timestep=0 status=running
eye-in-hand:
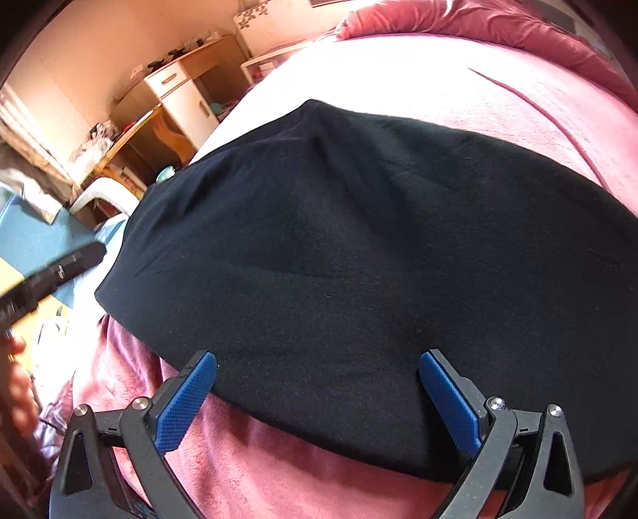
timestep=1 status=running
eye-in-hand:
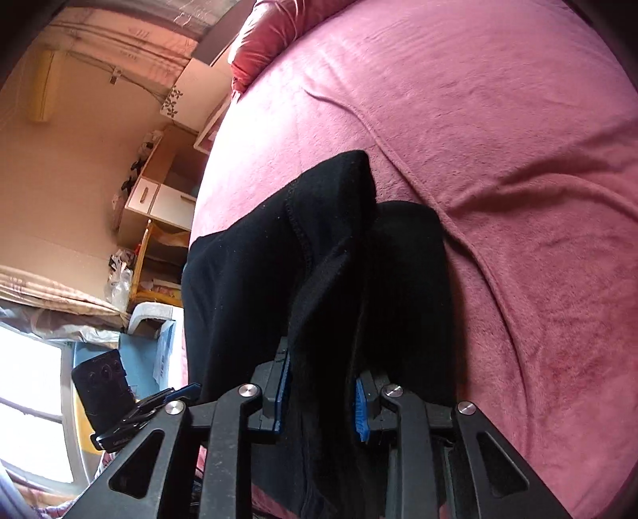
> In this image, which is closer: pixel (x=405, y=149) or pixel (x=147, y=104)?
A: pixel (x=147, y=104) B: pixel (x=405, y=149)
B
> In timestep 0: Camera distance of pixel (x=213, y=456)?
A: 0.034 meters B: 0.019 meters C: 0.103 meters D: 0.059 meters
C
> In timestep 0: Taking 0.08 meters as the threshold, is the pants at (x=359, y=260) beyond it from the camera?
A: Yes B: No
A
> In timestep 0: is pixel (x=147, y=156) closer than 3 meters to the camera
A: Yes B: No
A
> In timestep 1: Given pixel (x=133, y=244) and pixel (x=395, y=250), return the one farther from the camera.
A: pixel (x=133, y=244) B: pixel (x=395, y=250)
A
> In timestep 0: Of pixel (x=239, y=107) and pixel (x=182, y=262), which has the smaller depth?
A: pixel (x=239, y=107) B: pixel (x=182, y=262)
B
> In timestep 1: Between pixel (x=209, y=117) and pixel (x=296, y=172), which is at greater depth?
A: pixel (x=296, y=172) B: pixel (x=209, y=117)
B
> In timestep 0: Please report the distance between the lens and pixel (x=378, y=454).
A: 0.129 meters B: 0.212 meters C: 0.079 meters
C
